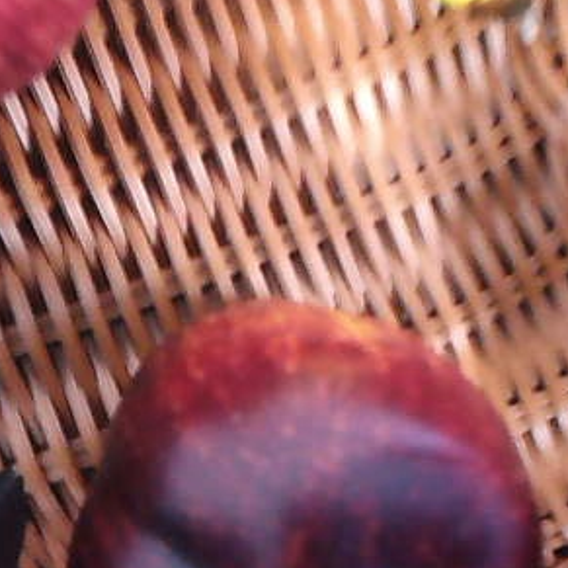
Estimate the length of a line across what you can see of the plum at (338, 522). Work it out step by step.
True span ≈ 5.4 cm
Opposite edges: (77, 522), (535, 522)
Apparent span = 535 − 77 = 458 px
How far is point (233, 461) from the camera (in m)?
0.094
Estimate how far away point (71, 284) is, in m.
0.150
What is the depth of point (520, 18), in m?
0.139
